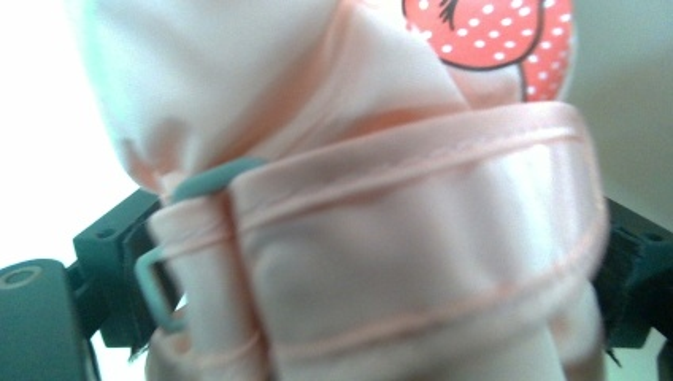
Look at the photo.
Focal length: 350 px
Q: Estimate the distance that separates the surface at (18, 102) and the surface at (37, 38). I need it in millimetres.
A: 25 mm
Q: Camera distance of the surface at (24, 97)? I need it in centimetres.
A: 13 cm
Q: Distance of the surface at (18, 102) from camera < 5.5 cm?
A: No
